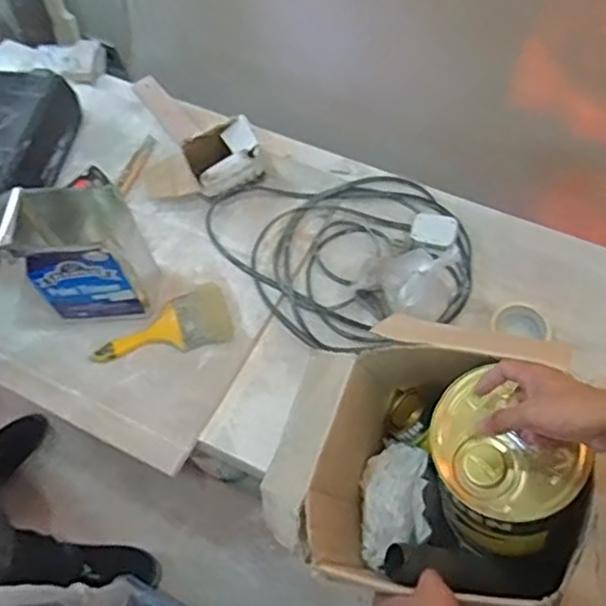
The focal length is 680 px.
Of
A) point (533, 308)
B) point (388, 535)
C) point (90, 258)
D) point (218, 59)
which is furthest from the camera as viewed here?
point (218, 59)

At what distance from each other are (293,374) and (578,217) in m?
0.68

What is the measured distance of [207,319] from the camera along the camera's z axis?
3.820 ft

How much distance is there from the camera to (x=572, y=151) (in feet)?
4.06

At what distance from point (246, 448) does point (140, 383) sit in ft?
0.65

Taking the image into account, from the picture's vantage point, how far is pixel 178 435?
1114 millimetres

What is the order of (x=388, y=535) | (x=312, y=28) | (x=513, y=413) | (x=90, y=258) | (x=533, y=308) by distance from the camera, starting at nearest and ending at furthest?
(x=513, y=413) → (x=388, y=535) → (x=90, y=258) → (x=533, y=308) → (x=312, y=28)

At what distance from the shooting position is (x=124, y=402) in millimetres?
1132

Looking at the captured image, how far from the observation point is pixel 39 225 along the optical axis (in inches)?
43.26

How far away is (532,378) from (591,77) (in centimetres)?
70.7

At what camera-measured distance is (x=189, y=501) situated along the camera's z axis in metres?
1.58

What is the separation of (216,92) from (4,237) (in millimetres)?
740

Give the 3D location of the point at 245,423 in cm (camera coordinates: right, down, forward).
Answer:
(-8.7, 18.4, 112.2)

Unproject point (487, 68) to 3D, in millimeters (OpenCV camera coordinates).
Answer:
(345, -437, 1200)

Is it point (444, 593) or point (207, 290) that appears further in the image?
point (207, 290)

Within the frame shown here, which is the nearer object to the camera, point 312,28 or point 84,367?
point 84,367

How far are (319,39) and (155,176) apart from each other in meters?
0.43

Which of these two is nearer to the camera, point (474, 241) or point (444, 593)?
point (444, 593)

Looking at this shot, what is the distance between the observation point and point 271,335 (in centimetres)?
116.8

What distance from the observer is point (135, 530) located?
156.8 centimetres

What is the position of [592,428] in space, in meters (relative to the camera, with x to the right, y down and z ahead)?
(0.250, 0.107, 0.582)

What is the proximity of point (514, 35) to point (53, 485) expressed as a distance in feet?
4.35

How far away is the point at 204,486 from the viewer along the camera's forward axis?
1586mm
